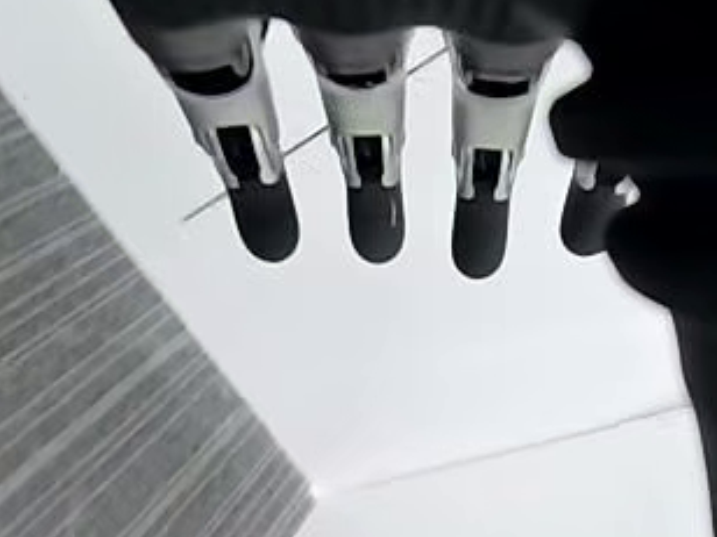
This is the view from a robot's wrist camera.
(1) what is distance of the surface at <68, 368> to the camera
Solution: around 791 mm
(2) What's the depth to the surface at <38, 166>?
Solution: around 865 mm
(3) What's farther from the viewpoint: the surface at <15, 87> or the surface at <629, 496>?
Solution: the surface at <15, 87>
